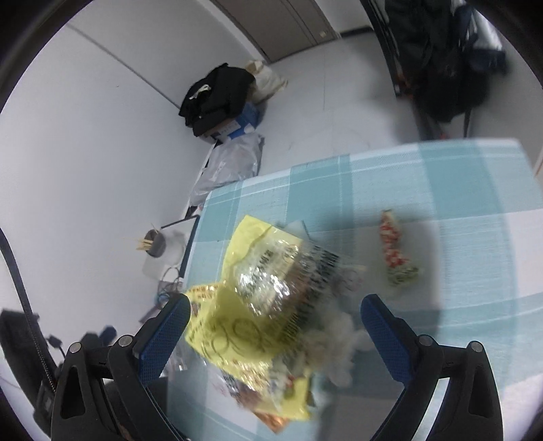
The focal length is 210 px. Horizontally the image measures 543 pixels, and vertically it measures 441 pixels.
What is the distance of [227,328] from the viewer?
5.42 inches

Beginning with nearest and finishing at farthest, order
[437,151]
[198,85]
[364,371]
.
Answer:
[364,371] → [437,151] → [198,85]

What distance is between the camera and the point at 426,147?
152 millimetres

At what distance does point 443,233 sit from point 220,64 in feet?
6.348

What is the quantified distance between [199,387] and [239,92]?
1194 mm

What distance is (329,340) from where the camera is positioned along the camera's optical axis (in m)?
0.132

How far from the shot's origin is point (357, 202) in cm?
17.9

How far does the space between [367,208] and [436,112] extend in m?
0.358

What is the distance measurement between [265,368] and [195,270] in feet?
0.572

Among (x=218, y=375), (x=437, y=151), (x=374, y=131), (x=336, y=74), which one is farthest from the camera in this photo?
(x=336, y=74)

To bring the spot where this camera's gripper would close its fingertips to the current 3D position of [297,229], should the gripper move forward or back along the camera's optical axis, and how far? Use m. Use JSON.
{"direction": "forward", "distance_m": 0.063}

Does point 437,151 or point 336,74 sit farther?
point 336,74

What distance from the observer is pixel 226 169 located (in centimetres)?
89.6

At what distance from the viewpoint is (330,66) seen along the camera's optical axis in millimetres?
1107

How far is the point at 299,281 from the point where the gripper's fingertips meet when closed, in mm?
16

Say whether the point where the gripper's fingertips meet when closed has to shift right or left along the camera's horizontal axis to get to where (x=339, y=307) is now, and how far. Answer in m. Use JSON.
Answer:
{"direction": "right", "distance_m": 0.047}

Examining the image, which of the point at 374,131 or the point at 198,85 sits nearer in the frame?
the point at 374,131

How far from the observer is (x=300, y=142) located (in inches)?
35.86

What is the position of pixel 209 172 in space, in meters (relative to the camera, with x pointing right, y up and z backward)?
(-0.338, 0.318, -0.987)

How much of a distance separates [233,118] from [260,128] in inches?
7.05

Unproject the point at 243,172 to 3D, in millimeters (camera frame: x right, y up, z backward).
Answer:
(-149, 280, -897)

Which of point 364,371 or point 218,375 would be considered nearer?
point 364,371

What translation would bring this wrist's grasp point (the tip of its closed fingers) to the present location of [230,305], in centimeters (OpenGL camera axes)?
(-3.3, -1.3, -1.0)

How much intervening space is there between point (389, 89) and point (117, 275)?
155.8cm

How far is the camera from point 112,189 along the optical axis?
0.714m

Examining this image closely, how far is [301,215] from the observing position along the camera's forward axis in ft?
0.679

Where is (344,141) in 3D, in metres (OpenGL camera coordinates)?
(0.279, 0.390, -0.775)
